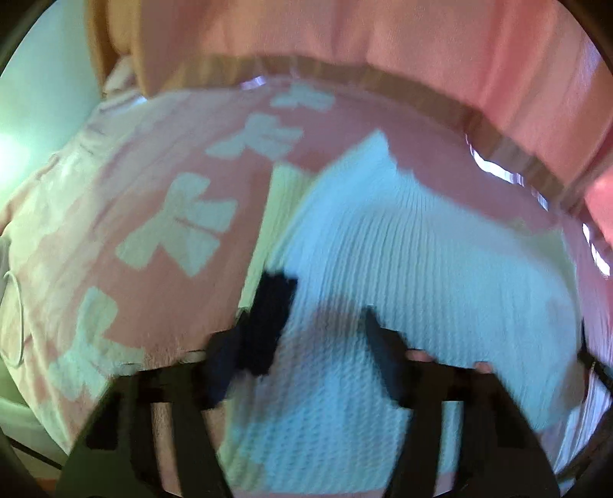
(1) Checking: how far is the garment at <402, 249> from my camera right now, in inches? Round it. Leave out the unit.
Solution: 7
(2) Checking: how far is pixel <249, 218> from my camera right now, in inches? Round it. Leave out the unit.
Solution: 7
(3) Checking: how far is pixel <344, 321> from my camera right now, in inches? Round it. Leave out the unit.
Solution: 5
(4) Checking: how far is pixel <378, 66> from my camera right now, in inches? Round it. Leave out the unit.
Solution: 11
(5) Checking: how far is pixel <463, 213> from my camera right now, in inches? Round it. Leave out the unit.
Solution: 8
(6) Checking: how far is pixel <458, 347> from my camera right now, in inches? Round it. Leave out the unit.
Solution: 5
